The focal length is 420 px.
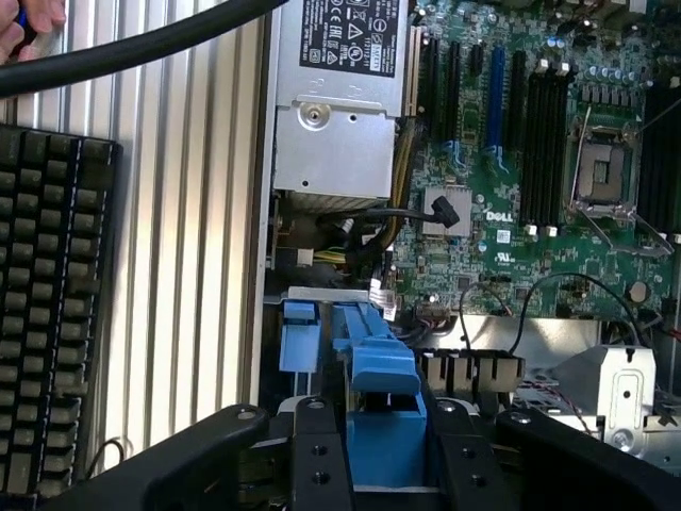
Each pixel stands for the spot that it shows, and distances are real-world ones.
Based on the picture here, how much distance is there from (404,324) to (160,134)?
0.917 ft

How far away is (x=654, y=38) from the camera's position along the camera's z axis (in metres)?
0.408

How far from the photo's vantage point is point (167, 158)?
14.69 inches

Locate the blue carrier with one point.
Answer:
[379,372]

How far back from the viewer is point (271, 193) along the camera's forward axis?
226mm

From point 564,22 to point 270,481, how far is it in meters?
0.460

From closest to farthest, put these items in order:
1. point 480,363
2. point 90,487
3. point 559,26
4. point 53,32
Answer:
1. point 90,487
2. point 480,363
3. point 53,32
4. point 559,26

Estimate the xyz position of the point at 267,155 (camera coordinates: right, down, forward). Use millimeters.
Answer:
(-37, -53, 213)

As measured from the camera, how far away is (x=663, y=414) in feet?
1.080

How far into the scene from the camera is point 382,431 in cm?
10.7

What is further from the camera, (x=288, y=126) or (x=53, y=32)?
(x=53, y=32)

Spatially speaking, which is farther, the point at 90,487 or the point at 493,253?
the point at 493,253

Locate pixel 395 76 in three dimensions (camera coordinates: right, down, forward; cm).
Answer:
(3.0, -9.8, 22.3)

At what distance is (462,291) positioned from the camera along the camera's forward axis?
39.2 cm

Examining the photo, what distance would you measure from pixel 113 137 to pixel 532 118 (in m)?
0.381

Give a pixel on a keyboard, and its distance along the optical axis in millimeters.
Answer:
(44, 310), 326 millimeters

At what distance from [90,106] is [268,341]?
0.281m

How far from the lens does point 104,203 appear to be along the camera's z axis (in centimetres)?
34.1

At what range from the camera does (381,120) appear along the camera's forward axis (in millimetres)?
224
